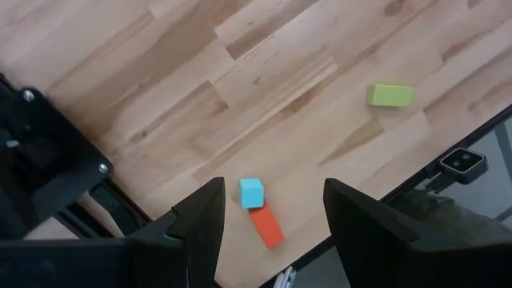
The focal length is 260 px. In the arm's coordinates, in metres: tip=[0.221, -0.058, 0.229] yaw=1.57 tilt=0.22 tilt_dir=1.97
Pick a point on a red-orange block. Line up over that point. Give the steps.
Red-orange block: at (262, 216)
Going straight down, the gripper lands at: (228, 113)
Offset right in the picture ≈ 0.040 m
Offset up in the picture ≈ -0.143 m
Picture right, in the arm's axes = (cos(yaw), sin(yaw)) = (cos(1.57), sin(1.57)) = (0.001, 1.000)
Picture up, in the arm's axes = (-sin(yaw), cos(yaw)) = (-1.000, 0.001)
Move = offset right × picture right + offset up × picture up = 0.040 × (0.001, 1.000) + (-0.143) × (-1.000, 0.001) = (0.143, 0.040) m
Goal = tip + move = (0.221, -0.058) + (0.143, 0.040) = (0.364, -0.018) m
Length of the move = √(0.143² + 0.040²) = 0.148 m
Lined up already (within 0.02 m)? 0.148 ≥ 0.02, so no
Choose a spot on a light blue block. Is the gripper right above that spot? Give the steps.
Light blue block: at (251, 192)
Going straight down, the gripper lands at: (228, 113)
Offset right in the picture ≈ 0.025 m
Offset up in the picture ≈ -0.103 m
Picture right, in the arm's axes = (cos(yaw), sin(yaw)) = (cos(1.57), sin(1.57)) = (0.001, 1.000)
Picture up, in the arm's axes = (-sin(yaw), cos(yaw)) = (-1.000, 0.001)
Move = offset right × picture right + offset up × picture up = 0.025 × (0.001, 1.000) + (-0.103) × (-1.000, 0.001) = (0.103, 0.025) m
Goal = tip + move = (0.221, -0.058) + (0.103, 0.025) = (0.324, -0.033) m
Length of the move = √(0.103² + 0.025²) = 0.106 m
Lined up (within 0.02 m)? 0.106 ≥ 0.02, so no
